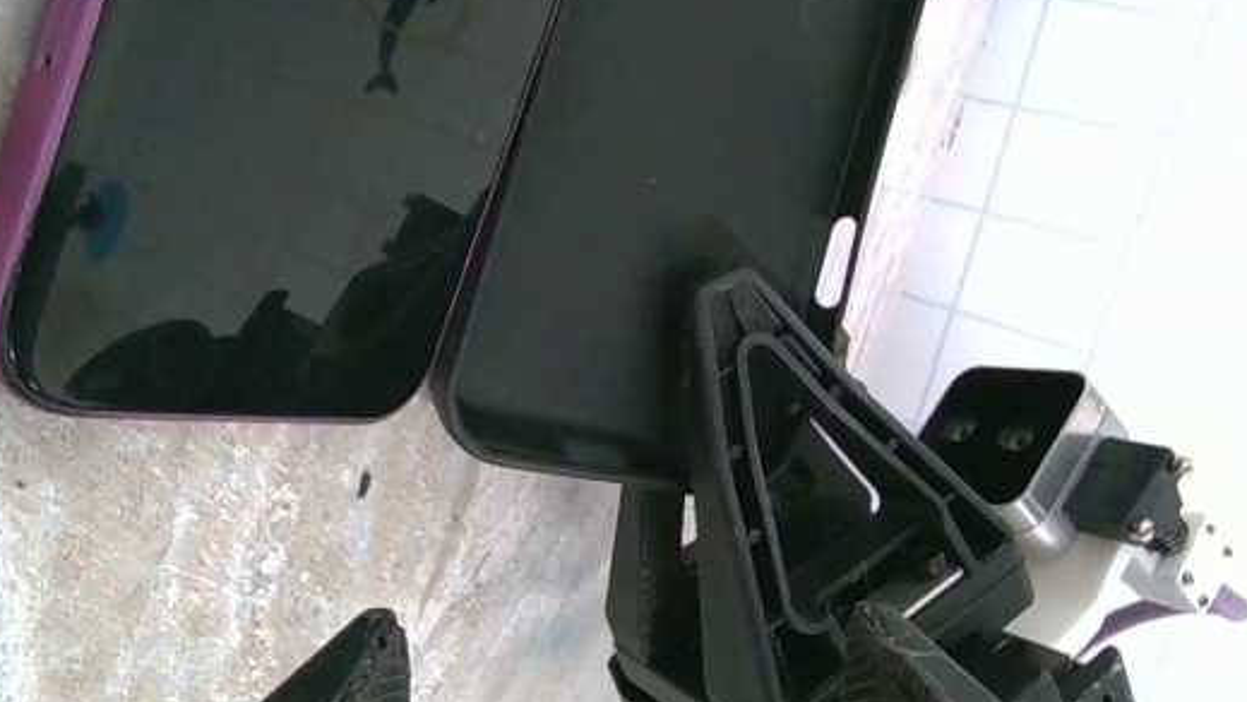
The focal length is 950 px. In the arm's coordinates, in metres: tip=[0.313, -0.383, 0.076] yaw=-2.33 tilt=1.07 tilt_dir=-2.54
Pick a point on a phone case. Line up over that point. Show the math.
Phone case: pixel (712, 90)
Spot straight below the gripper: (177, 436)
Error right in the image ≈ 0.106 m
Error up in the image ≈ 0.011 m
Image right, in the arm's axes = (cos(yaw), sin(yaw)) = (cos(-2.33), sin(-2.33)) = (-0.688, -0.725)
Image up, in the arm's axes = (-sin(yaw), cos(yaw)) = (0.725, -0.688)
Move = error right · image right + error up · image up = 0.106 · (-0.688, -0.725) + 0.011 · (0.725, -0.688) = (-0.065, -0.084) m
New position = tip + move = (0.313, -0.383) + (-0.065, -0.084) = (0.248, -0.467) m
Distance to move = √((-0.065)² + (-0.084)²) = 0.106 m
Lined up before the move (within 0.02 m)? 0.106 ≥ 0.02, so no
